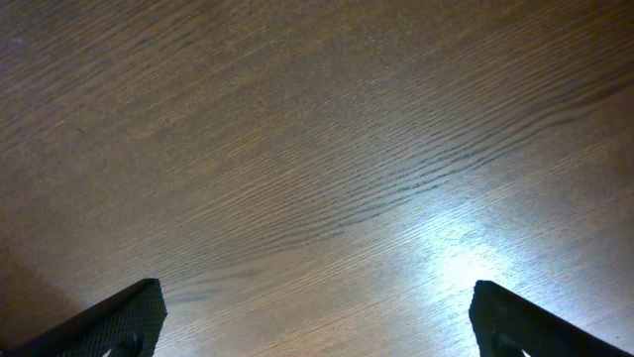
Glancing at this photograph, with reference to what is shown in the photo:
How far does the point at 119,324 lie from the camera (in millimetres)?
74

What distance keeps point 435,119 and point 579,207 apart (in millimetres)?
145

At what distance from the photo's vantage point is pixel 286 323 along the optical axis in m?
0.281

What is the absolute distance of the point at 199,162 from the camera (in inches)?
9.21

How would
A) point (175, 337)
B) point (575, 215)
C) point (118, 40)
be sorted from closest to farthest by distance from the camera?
point (118, 40) < point (575, 215) < point (175, 337)

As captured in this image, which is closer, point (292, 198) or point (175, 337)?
point (292, 198)

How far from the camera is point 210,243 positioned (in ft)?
0.836

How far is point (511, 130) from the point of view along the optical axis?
0.234 metres

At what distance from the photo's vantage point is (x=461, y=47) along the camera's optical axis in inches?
8.47

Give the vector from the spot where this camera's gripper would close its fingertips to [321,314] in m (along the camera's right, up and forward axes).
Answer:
(0.007, -0.085, 0.185)

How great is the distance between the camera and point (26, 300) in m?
0.266

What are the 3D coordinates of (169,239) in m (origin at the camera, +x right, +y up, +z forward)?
(-0.114, -0.049, 0.253)

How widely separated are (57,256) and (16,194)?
0.056 meters

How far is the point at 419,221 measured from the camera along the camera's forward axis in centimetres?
25.5

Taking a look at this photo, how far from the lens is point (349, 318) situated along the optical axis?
0.282 metres

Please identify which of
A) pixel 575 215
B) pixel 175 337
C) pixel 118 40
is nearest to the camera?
pixel 118 40

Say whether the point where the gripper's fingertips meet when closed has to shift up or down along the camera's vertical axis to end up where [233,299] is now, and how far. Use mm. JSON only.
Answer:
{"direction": "down", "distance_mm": 69}

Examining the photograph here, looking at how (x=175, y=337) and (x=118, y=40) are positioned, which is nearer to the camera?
(x=118, y=40)

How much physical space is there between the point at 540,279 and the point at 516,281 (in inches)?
0.83

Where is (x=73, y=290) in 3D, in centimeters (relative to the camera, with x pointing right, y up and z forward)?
(-20.0, -9.4, 26.4)

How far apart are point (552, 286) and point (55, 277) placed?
421 mm

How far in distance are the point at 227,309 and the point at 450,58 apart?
0.263m

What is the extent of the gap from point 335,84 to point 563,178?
193mm

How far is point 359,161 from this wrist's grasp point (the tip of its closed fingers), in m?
0.154

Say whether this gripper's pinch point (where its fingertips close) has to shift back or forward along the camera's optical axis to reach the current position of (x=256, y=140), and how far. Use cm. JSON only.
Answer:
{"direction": "forward", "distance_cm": 13.6}

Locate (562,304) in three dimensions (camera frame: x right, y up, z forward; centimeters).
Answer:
(22.4, -11.5, 28.7)

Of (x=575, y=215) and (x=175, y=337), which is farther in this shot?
(x=175, y=337)
